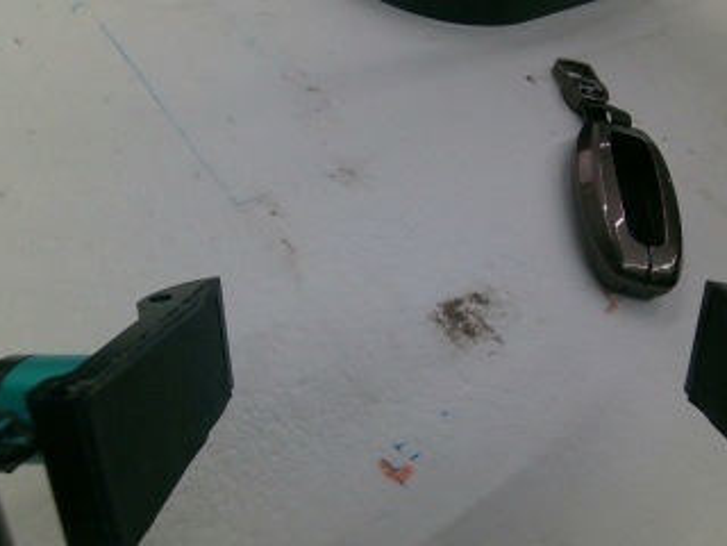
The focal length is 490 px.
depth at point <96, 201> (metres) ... 0.17
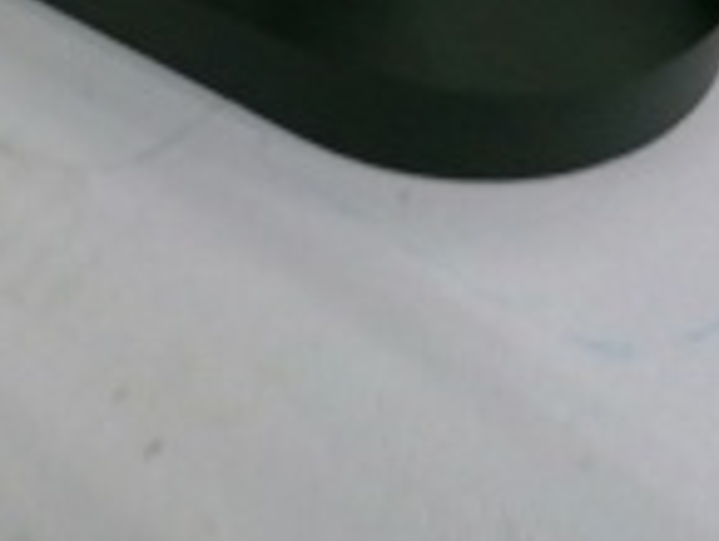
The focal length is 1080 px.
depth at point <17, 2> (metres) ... 0.30
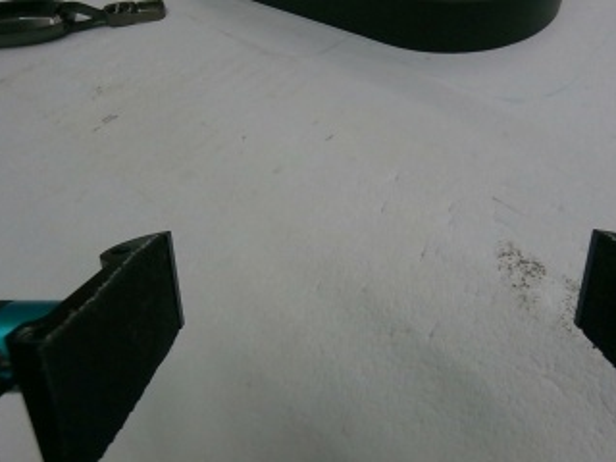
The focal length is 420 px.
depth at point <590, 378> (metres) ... 0.13
